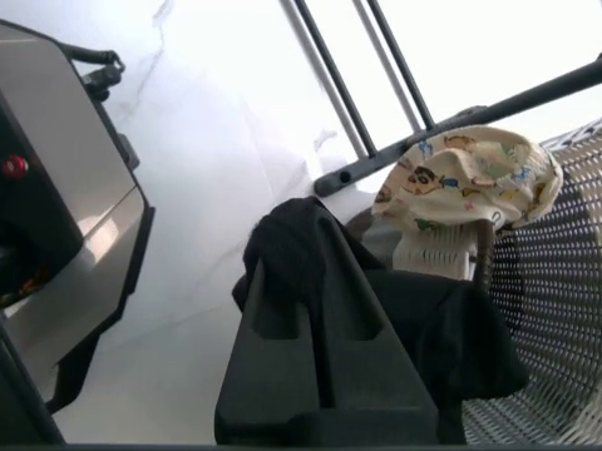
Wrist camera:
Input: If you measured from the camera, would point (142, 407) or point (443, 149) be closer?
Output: point (443, 149)
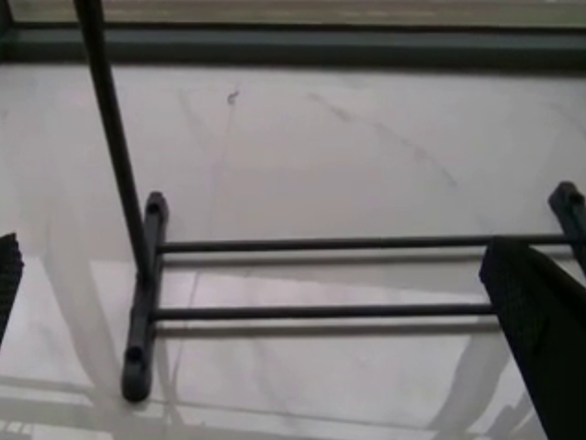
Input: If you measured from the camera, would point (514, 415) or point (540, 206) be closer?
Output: point (514, 415)
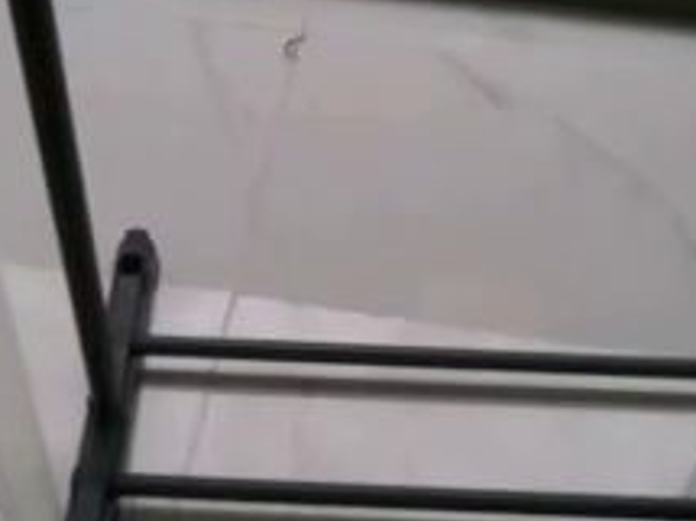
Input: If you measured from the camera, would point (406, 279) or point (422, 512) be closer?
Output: point (422, 512)
